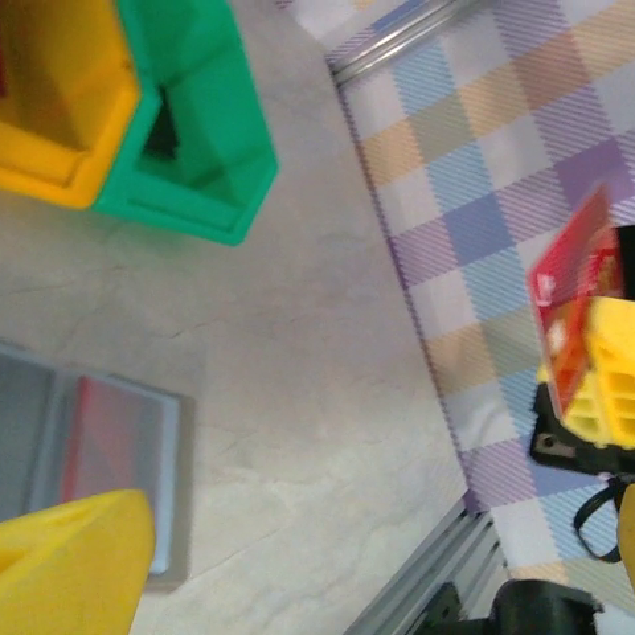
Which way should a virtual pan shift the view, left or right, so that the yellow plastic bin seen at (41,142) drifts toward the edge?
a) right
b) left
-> a
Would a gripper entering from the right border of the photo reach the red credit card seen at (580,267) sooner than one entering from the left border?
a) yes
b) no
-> a
